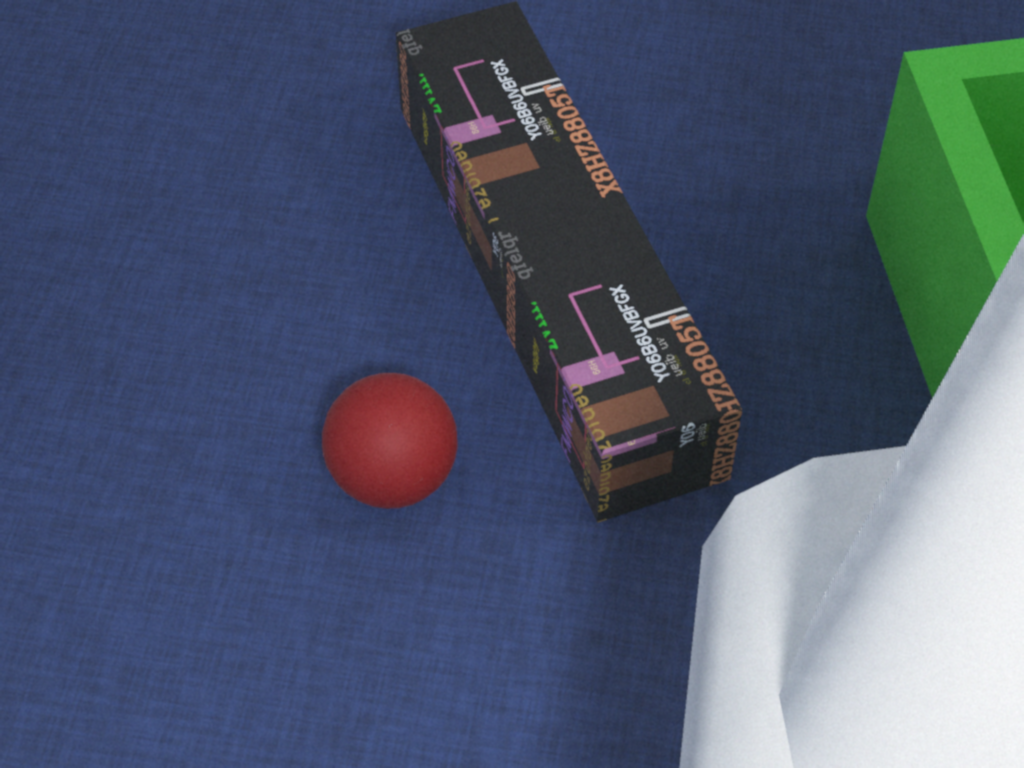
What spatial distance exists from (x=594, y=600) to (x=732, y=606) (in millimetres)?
211

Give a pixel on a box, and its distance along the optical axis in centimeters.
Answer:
(566, 264), 56.8 centimeters

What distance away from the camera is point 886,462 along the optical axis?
329mm

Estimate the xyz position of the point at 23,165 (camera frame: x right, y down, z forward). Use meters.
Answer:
(-0.167, -0.075, 0.643)

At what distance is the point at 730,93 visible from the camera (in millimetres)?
664

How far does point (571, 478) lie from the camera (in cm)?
56.8

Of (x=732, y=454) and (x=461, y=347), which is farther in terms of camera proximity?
(x=461, y=347)

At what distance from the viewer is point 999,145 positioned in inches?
23.24

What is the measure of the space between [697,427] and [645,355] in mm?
28

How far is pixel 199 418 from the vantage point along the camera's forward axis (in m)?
0.58

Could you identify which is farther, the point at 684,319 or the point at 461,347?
the point at 461,347

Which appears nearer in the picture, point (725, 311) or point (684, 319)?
point (684, 319)

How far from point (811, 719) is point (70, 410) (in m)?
0.35

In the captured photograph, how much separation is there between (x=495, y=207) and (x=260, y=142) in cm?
11.0

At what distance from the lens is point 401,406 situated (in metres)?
0.54

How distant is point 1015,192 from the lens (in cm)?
61.1

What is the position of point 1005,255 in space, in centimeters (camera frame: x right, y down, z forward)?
(13.7, -3.6, 52.2)

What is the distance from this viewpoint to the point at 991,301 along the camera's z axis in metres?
0.24
